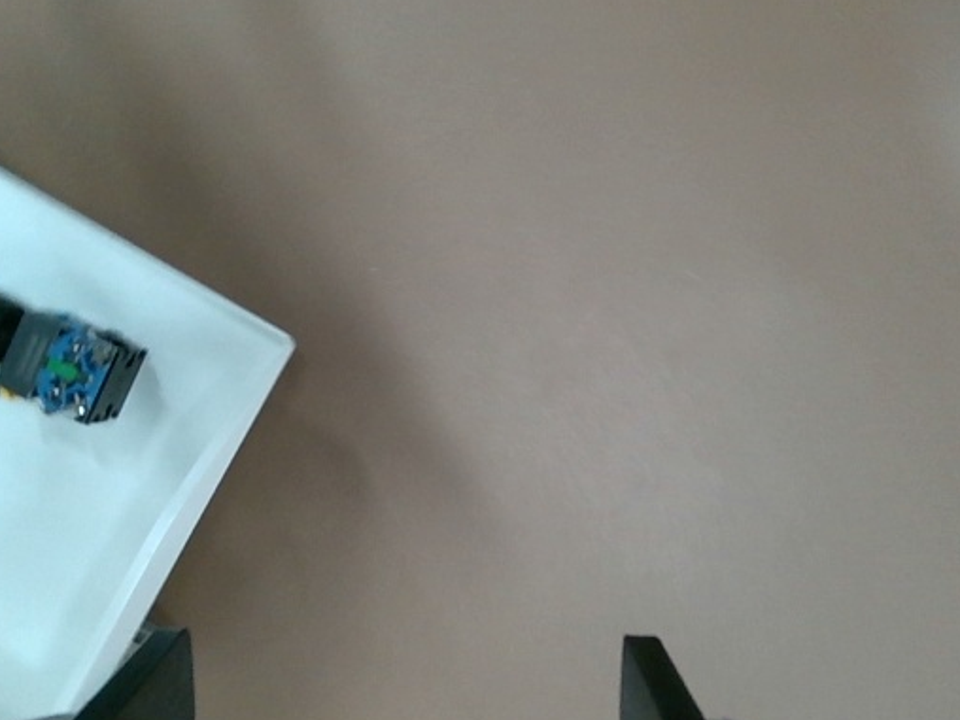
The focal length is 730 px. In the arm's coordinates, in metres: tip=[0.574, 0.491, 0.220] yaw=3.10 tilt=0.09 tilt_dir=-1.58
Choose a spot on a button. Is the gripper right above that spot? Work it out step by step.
Button: pixel (25, 350)
Where the gripper would land: (439, 489)
Gap right in the picture ≈ -0.163 m
Gap up in the picture ≈ 0.073 m
Picture right, in the arm's axes = (cos(yaw), sin(yaw)) = (cos(3.10), sin(3.10)) = (-0.999, 0.042)
Picture up, in the arm's axes = (-sin(yaw), cos(yaw)) = (-0.042, -0.999)
Move = gap right · picture right + gap up · picture up = -0.163 · (-0.999, 0.042) + 0.073 · (-0.042, -0.999) = (0.160, -0.080) m
Goal = tip + move = (0.574, 0.491) + (0.160, -0.080) = (0.734, 0.411) m
Length of the move = √(0.160² + (-0.080)²) = 0.179 m
Lined up (within 0.02 m)? 0.179 ≥ 0.02, so no
